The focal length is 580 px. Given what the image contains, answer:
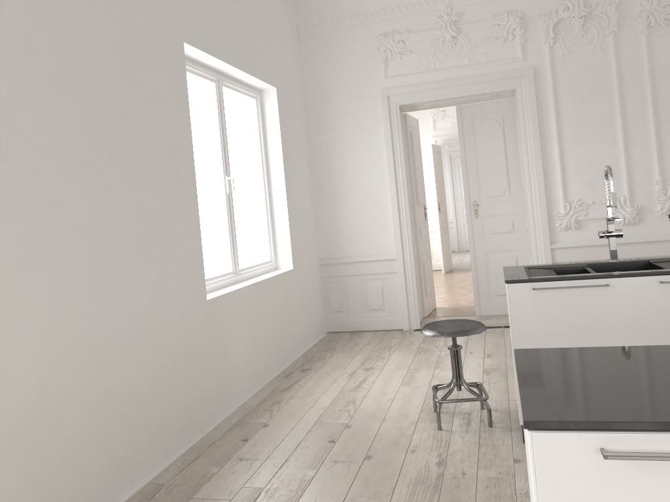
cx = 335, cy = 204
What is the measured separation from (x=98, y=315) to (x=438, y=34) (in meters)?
4.54

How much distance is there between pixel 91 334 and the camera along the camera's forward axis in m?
2.81

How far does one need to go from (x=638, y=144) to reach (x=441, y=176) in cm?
547

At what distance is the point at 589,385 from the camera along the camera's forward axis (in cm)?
134

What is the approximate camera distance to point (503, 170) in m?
6.47

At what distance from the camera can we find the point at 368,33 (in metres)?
6.29

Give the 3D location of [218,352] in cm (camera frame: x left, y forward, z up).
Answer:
(81, 401, -103)

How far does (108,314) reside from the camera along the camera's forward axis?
2938 mm

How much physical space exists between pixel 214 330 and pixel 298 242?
6.41 ft

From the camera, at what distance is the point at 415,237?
6741 millimetres

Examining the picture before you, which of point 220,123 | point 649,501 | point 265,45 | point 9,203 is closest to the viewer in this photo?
point 649,501

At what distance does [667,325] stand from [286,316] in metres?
3.24

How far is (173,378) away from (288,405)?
0.99m

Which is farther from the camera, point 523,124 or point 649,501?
point 523,124

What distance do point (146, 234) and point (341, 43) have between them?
12.5 feet

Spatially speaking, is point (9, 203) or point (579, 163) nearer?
point (9, 203)

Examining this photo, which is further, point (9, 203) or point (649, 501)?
point (9, 203)

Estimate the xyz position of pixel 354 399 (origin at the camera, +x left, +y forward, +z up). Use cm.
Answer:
(-14, 410, -138)

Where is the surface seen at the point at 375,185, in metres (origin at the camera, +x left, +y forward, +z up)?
(-0.44, 6.29, 0.21)

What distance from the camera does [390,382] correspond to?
441cm

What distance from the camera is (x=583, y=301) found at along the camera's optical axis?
9.94 ft

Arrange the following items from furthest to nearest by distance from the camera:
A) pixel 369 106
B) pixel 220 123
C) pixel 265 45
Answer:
pixel 369 106 → pixel 265 45 → pixel 220 123

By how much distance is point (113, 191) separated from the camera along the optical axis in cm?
307
